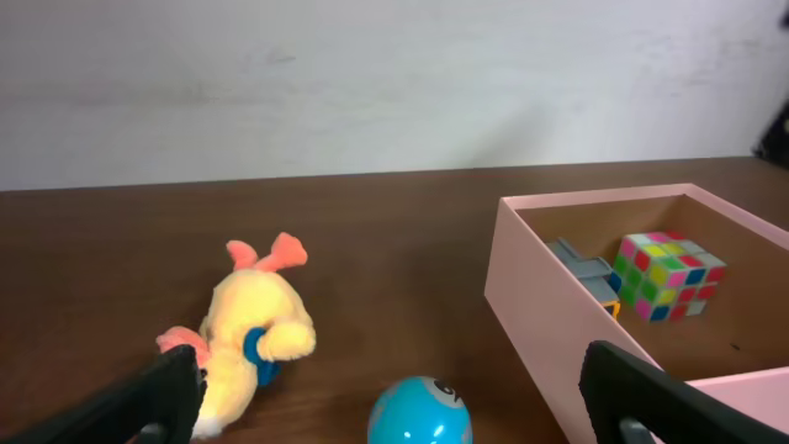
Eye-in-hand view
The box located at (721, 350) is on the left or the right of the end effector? right
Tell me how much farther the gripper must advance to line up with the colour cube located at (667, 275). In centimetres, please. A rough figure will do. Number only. 21
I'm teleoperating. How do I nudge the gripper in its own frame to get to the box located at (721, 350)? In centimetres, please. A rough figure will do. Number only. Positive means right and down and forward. (27, 17, 18)
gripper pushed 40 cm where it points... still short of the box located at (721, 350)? No
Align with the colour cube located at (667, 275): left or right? right
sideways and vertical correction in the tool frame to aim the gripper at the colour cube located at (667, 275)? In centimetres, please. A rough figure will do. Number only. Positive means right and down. (22, 11)
